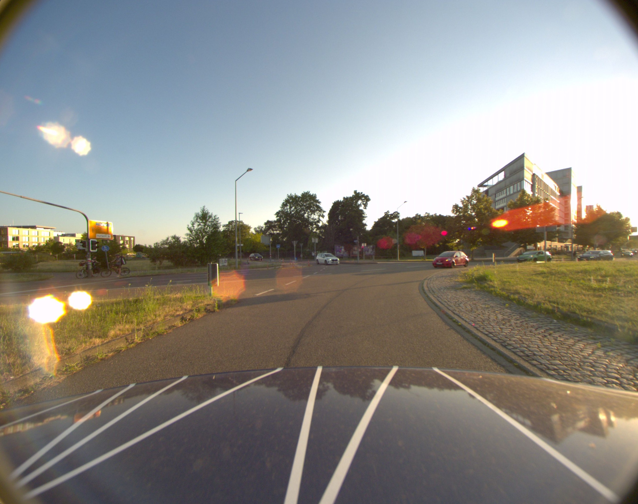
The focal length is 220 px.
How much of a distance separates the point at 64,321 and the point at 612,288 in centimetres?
1535

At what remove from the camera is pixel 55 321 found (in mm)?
5066

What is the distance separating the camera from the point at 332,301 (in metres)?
7.60

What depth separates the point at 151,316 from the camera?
5.33 meters

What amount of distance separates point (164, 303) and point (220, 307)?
1.65 m

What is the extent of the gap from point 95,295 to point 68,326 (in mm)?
7166

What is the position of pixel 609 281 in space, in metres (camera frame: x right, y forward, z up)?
(10.85, 8.40, -1.02)

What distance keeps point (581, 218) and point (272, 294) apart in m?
87.7

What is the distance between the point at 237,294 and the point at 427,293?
7.56 m

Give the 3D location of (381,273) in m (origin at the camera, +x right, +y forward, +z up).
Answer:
(4.54, 16.63, -1.39)

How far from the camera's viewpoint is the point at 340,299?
775cm

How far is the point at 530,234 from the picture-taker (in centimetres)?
3760

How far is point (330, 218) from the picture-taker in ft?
185

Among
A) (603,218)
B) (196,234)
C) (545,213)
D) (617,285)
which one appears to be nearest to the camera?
(617,285)

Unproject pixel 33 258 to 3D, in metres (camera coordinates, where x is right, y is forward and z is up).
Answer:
(-32.28, 25.23, -0.41)

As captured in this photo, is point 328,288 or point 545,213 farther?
point 545,213

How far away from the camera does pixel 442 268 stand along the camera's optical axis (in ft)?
63.2

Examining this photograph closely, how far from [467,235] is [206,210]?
41.8m

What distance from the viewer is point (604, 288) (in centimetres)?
725

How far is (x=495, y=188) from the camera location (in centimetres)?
7957

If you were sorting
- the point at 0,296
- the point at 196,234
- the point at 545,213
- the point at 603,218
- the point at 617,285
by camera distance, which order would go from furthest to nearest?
the point at 603,218 > the point at 545,213 > the point at 196,234 > the point at 0,296 > the point at 617,285

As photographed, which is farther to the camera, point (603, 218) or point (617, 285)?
point (603, 218)

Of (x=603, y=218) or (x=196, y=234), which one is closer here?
(x=196, y=234)
